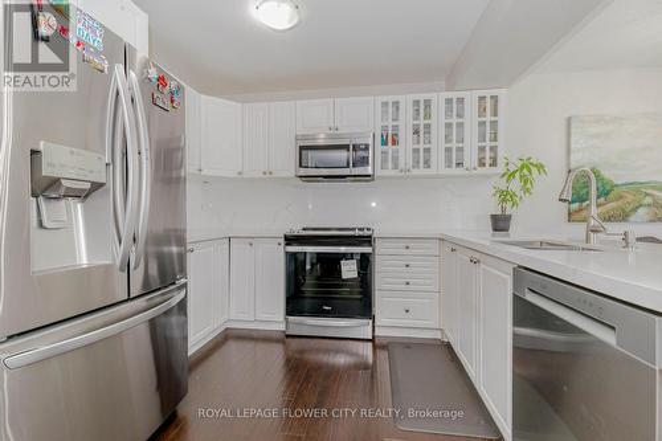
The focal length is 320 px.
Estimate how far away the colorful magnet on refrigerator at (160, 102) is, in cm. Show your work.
Edges: (153, 92), (169, 111)
True size ~ 12.0 cm
Size in pixels = sqrt((169 - 153)**2 + (111 - 92)**2) = 25 px
Distance from the camera = focal length * true size / size in pixels = 320 * 12.0 / 25 = 153.6 cm
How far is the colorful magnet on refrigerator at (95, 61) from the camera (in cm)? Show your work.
Edges: (81, 53), (108, 66)
True size ~ 10.8 cm
Size in pixels = sqrt((108 - 81)**2 + (66 - 53)**2) = 30 px
Distance from the camera = focal length * true size / size in pixels = 320 * 10.8 / 30 = 115.2 cm
